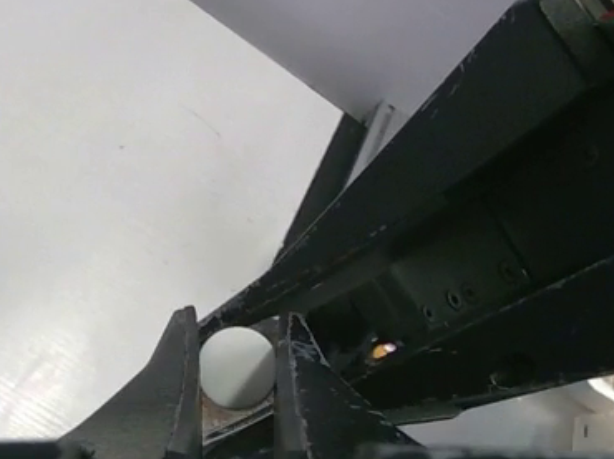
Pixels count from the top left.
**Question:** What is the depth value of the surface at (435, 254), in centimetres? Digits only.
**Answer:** 17.6

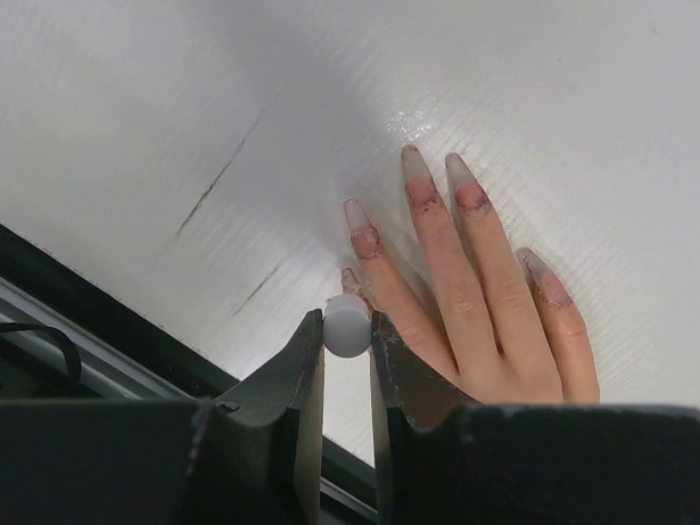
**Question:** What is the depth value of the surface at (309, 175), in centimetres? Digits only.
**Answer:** 17.6

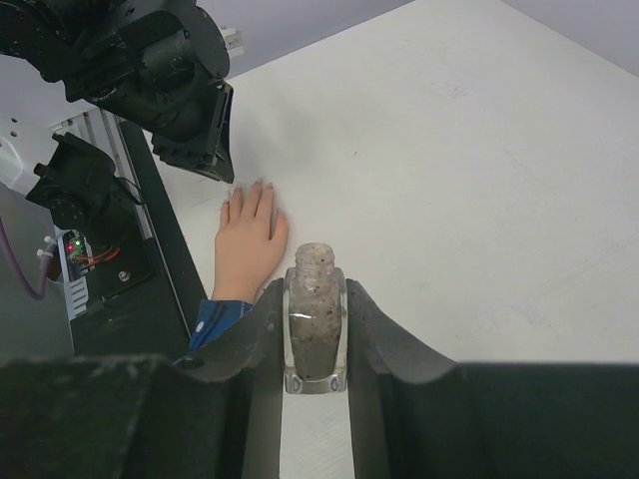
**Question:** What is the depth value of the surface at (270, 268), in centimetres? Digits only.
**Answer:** 46.7

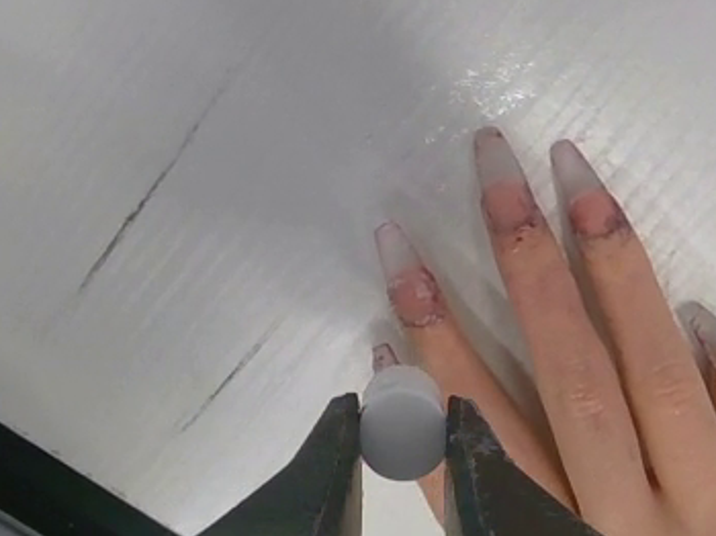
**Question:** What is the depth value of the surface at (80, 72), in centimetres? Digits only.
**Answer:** 17.8

